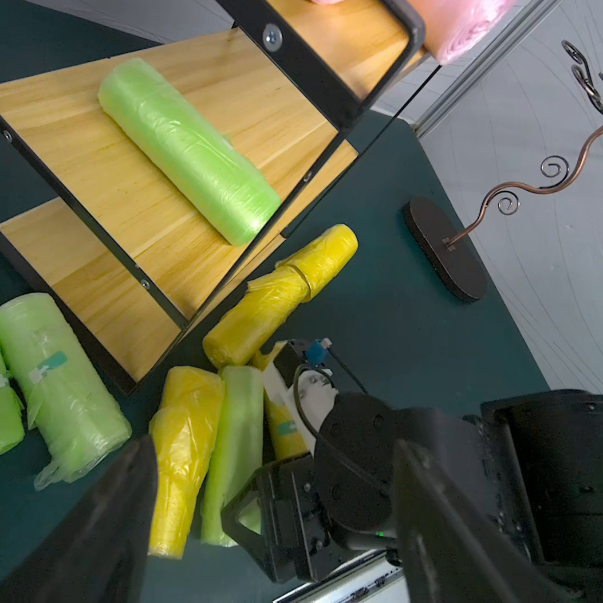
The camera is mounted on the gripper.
- Which half of the frame is the better place to drop a tool that must not touch the yellow roll near [185, 420], left or right?
- Right
- If you stood in front of the camera, facing it, which way, right or left, would you turn your head to look straight at the yellow roll near [185, 420]?
- Right
